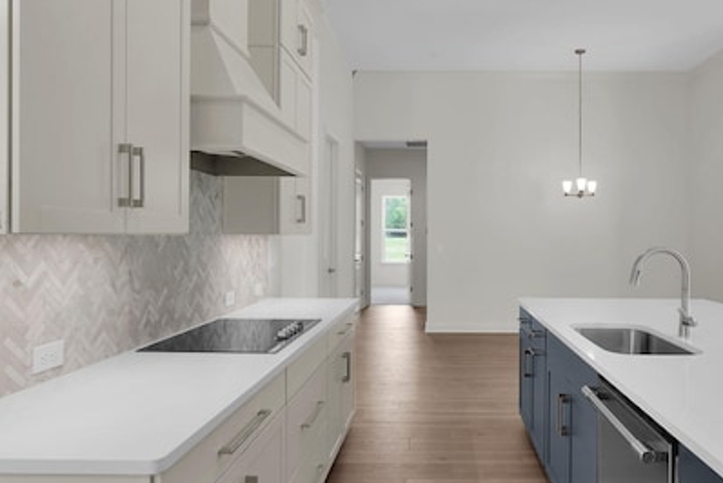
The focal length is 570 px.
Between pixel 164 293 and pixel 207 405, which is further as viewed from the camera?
pixel 164 293

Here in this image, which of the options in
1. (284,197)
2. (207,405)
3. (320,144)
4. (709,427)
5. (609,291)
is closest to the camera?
(709,427)

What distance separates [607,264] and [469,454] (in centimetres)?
476

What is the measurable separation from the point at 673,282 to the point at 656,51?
299 cm

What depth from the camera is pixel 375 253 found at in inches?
489

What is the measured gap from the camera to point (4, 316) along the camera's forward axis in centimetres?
162

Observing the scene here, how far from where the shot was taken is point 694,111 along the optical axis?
6.83 metres

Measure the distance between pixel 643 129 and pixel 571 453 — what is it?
608cm

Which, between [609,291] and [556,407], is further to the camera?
[609,291]

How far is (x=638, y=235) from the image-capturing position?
7129 mm

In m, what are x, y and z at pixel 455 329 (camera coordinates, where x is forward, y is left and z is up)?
(7.37, -1.24, -1.15)

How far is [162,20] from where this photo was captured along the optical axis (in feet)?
5.61

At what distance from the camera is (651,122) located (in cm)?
707

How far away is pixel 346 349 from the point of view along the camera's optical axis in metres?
3.26

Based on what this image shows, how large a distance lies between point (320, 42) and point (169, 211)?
13.1 feet

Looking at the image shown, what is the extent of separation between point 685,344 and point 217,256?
7.23 feet

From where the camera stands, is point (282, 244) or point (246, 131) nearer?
point (246, 131)

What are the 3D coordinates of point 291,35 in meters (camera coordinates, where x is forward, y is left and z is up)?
(2.86, 0.33, 1.02)

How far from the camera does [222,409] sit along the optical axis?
4.73 ft

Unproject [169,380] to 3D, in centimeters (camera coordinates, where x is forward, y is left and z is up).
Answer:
(176, 55, -40)

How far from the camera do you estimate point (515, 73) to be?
23.7 feet

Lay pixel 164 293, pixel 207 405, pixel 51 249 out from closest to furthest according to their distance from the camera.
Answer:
pixel 207 405
pixel 51 249
pixel 164 293

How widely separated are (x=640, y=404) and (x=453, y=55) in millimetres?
5898
